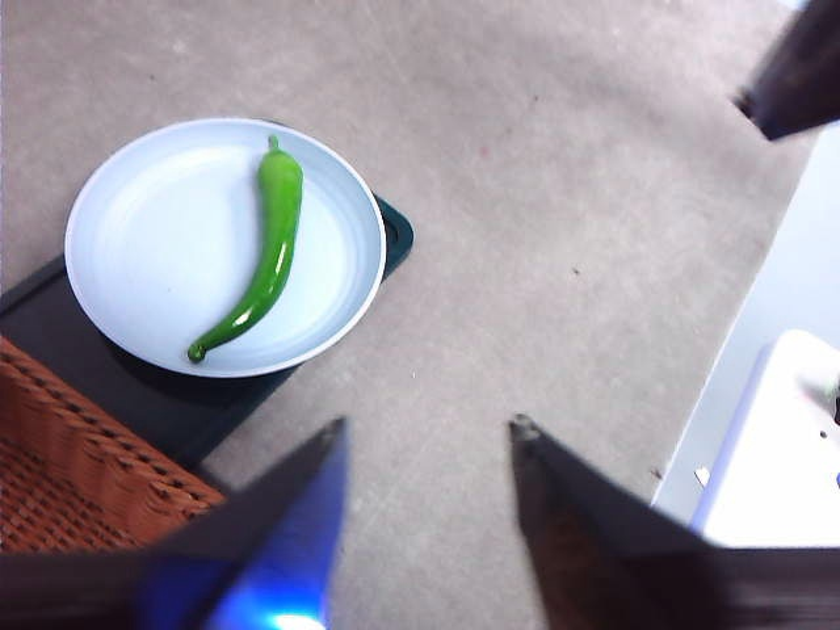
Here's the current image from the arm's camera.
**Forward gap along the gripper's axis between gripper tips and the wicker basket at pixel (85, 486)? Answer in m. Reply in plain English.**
Projected onto the approach axis, the distance from the fingertips to the wicker basket at pixel (85, 486) comes to 0.152 m.

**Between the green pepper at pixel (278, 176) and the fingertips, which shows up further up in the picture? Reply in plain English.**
In the picture, the green pepper at pixel (278, 176) appears further up.

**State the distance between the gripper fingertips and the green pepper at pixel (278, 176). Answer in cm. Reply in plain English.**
Right now, the green pepper at pixel (278, 176) is 33.4 cm from the gripper tips.

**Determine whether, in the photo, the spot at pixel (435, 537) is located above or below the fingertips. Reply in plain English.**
In the photo, the spot at pixel (435, 537) is below the fingertips.

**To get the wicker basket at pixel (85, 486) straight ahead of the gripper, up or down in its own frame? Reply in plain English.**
In the tool frame, the vertical direction toward the wicker basket at pixel (85, 486) is down.

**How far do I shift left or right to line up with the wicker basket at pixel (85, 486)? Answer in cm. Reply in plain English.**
The lateral shift required before the jaws line up with the wicker basket at pixel (85, 486) is 18.3 cm left.

